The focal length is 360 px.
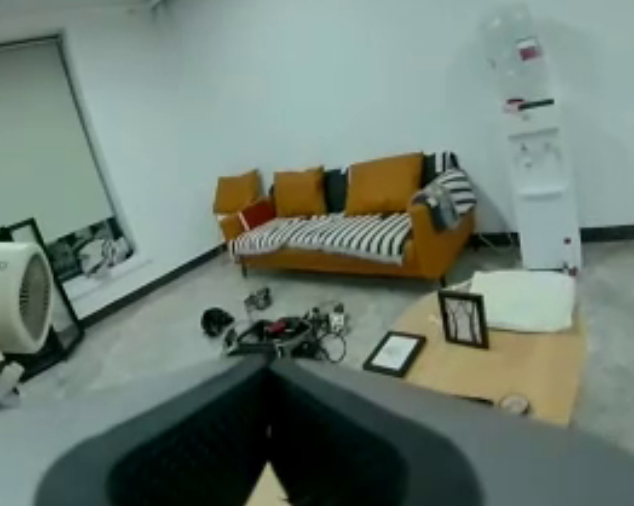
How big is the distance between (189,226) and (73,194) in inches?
43.57

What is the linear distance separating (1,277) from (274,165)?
284.3 cm

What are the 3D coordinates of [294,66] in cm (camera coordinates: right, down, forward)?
(-14.8, -131.9, 237.7)

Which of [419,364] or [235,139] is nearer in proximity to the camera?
[419,364]

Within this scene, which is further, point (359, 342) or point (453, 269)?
point (453, 269)

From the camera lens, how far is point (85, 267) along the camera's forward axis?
8.908 feet

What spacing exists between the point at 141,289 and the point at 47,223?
99.0cm

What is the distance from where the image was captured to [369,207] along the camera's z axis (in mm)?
2233

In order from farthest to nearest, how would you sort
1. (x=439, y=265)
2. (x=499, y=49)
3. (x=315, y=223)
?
(x=315, y=223) > (x=439, y=265) > (x=499, y=49)

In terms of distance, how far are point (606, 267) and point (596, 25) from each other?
1161 millimetres

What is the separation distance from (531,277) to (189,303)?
2379 millimetres

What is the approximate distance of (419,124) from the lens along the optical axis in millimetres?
2084

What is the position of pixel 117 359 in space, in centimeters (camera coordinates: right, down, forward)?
(-126.8, 73.0, 218.1)

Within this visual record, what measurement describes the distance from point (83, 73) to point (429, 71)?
2.73 m

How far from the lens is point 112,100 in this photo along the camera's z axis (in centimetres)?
269.2

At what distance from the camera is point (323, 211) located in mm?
2570

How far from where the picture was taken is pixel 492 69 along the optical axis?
153.8 cm

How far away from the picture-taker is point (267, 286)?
8.654 feet

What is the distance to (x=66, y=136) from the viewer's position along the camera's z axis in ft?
8.41

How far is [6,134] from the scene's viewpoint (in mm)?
2184

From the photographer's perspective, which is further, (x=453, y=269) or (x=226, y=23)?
(x=226, y=23)

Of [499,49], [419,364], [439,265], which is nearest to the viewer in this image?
[419,364]

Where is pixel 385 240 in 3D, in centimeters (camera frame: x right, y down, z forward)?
(35.1, -5.7, 187.2)
